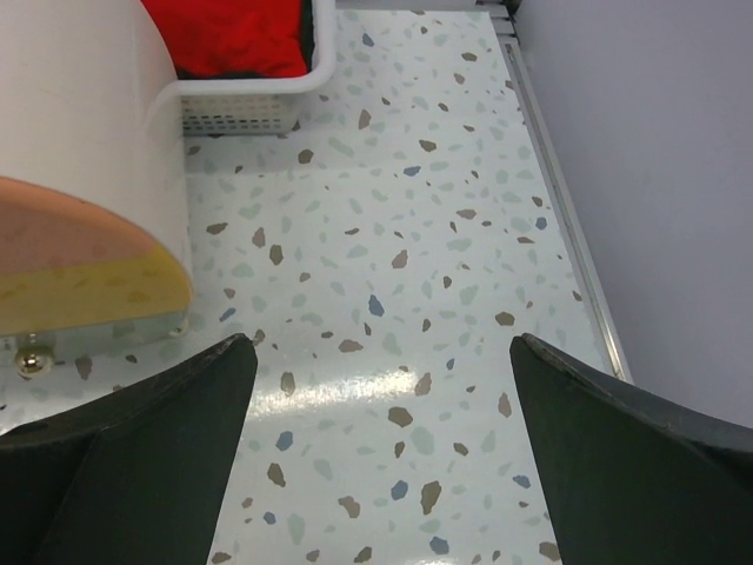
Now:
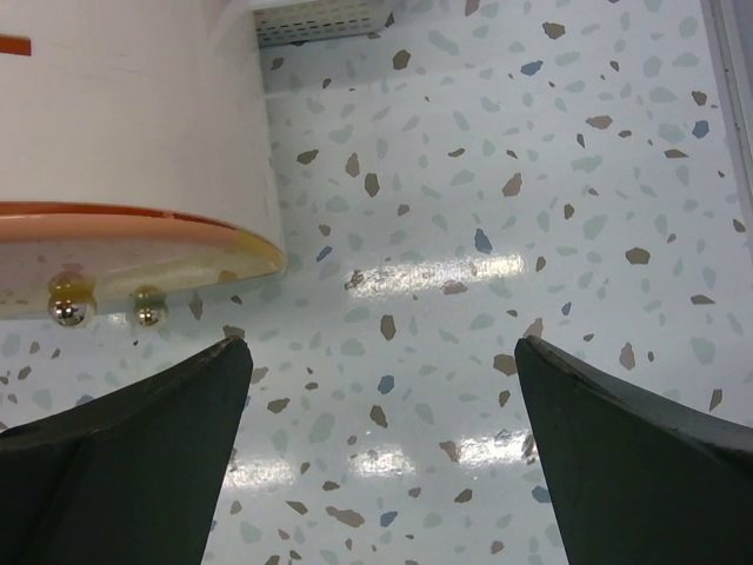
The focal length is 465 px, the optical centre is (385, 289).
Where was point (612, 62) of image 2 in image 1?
[473, 172]
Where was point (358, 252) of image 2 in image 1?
[261, 313]
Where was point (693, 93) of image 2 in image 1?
[533, 198]
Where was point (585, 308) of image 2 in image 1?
[466, 364]
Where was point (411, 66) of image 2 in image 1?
[313, 162]
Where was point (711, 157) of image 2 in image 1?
[551, 244]
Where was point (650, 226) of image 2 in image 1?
[512, 295]
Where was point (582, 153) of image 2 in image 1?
[455, 236]
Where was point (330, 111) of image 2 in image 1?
[240, 191]
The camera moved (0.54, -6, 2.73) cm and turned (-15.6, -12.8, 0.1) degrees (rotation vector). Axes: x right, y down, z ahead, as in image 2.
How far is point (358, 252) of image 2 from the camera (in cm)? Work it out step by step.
In image 1: (261, 313)
Lens distortion: small
With the camera's turn undone = (261, 313) rotated by (15.6, 12.8, -0.1) degrees = (367, 186)
Parallax in y = 186 - 252 = -66 px
Pixels from centre = 186 - 289 = -103 px
Depth = (focal length × move down - pixels from centre × move ahead) / parallax = (465 × (-6) - (-103) × 2.73) / (-66) = (-2790 - (-281.19)) / (-66) = -2508.81 / (-66) = 38.0 cm
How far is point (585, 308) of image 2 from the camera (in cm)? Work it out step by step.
In image 1: (466, 364)
Lens distortion: small
With the camera's turn undone = (466, 364) rotated by (15.6, 12.8, -0.1) degrees = (579, 236)
Parallax in y = 236 - 308 = -72 px
Pixels from centre = 236 - 289 = -53 px
Depth = (focal length × move down - pixels from centre × move ahead) / parallax = (465 × (-6) - (-53) × 2.73) / (-72) = (-2790 - (-144.69)) / (-72) = -2645.31 / (-72) = 36.7 cm
